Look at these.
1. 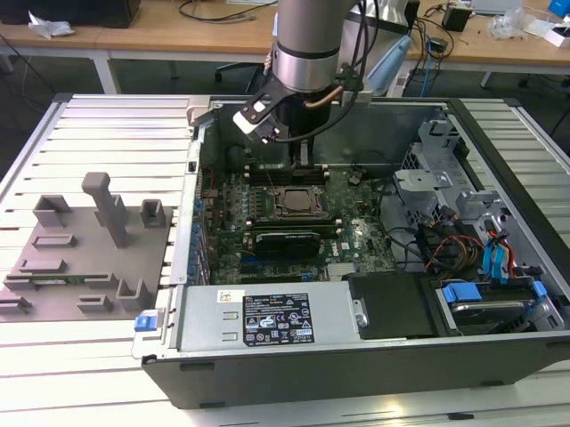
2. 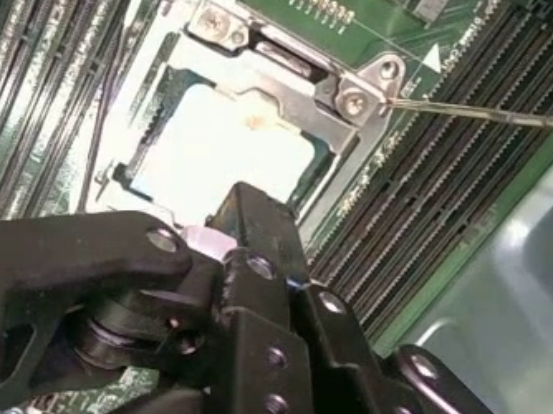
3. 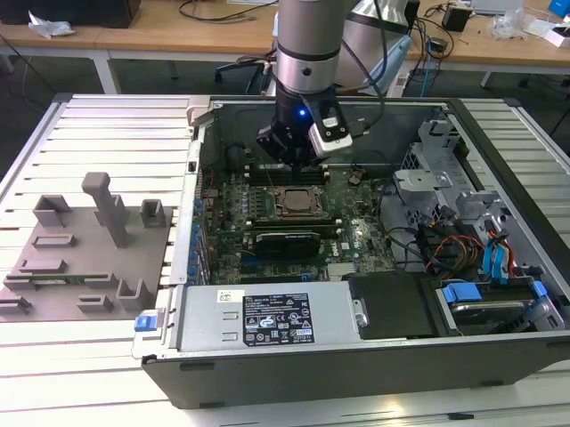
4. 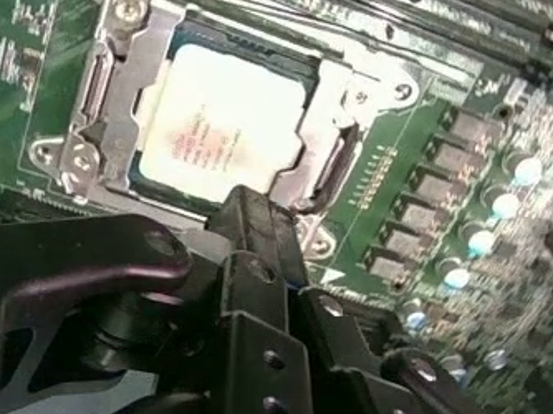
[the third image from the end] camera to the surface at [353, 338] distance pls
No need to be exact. 12 cm
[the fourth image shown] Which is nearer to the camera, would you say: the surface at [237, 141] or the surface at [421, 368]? the surface at [421, 368]
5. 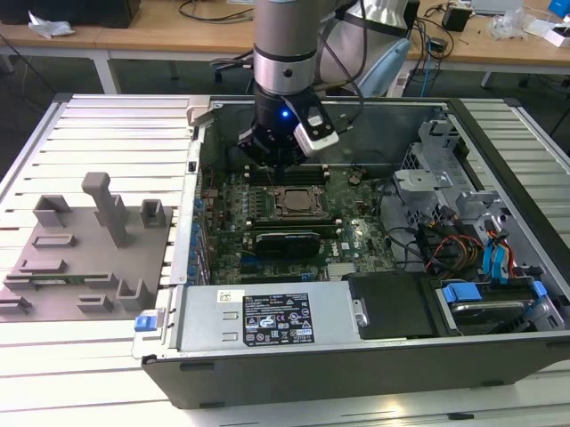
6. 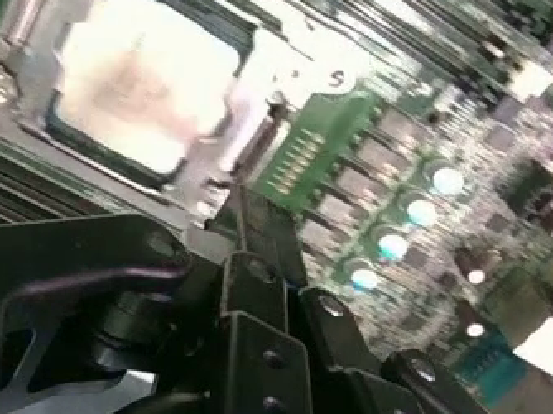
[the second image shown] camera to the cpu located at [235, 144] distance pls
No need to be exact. 20 cm
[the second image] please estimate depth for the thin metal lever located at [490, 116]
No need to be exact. 21 cm
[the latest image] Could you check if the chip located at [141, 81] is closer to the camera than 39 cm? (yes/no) yes
